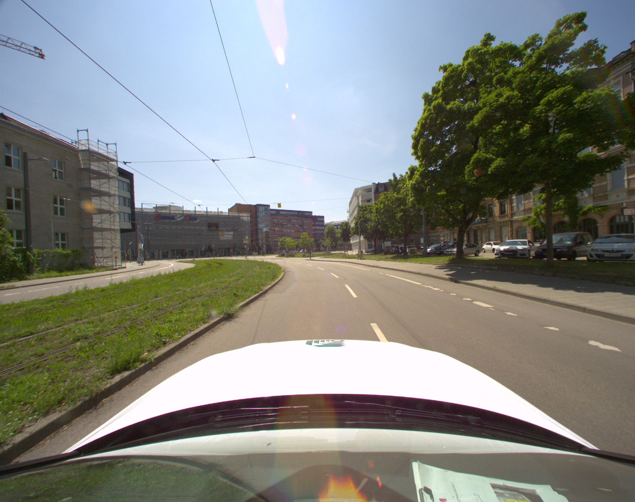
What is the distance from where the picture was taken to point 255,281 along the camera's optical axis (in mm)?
10287

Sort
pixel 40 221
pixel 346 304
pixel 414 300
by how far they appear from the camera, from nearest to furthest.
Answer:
1. pixel 346 304
2. pixel 414 300
3. pixel 40 221

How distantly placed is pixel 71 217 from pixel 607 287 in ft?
125

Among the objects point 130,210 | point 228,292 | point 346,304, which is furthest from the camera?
point 130,210

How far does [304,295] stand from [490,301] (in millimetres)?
5585

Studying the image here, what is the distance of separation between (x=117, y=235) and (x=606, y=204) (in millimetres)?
49798

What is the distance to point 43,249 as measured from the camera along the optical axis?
2159 centimetres

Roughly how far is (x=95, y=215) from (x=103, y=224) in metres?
1.20

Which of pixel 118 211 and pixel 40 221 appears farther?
pixel 118 211

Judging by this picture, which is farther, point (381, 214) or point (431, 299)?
point (381, 214)

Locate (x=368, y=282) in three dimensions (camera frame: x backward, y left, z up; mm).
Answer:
(-11456, -2238, -1562)

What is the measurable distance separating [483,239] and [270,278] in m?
40.1

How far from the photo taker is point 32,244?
20.8 metres

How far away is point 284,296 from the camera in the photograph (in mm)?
8155

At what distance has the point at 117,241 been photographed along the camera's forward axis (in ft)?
89.6

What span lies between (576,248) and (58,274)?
3516 centimetres

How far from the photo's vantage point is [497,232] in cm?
3556

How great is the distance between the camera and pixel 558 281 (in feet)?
27.7

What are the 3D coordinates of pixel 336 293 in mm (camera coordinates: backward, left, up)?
(-8485, -520, -1544)

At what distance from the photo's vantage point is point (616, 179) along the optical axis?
21.0 metres

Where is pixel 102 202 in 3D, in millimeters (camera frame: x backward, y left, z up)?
(-25748, 23845, 5086)

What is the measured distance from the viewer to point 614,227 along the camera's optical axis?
2141cm

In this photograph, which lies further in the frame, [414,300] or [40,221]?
[40,221]
